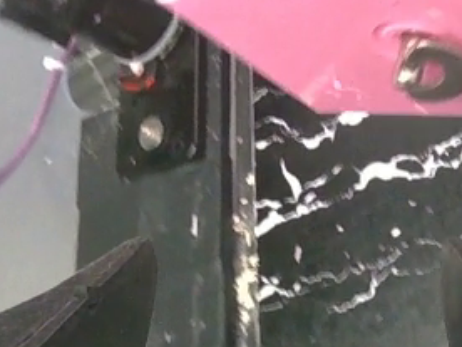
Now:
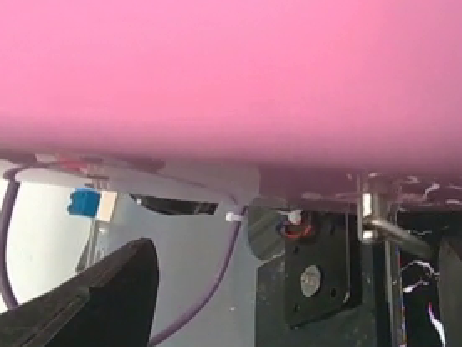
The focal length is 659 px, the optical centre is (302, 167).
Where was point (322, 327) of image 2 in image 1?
[159, 181]
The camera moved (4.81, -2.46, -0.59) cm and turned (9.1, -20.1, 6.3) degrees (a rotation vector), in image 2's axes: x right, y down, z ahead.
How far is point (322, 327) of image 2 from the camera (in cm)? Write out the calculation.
In image 1: (159, 181)
Lens distortion: small
Corrected for the turn = (159, 181) rotated by (-9.1, 20.1, -6.3) degrees = (401, 290)
Parallax in x = 401 − 322 = 79 px
Pixels from centre = 401 − 302 = 99 px
Depth = (focal length × move right − pixels from centre × move ahead) ÷ parallax = (659 × 4.81 − 99 × (-0.59)) ÷ 79 = (3169.79 − (-58.41)) ÷ 79 = 3228.2 ÷ 79 = 40.9 cm
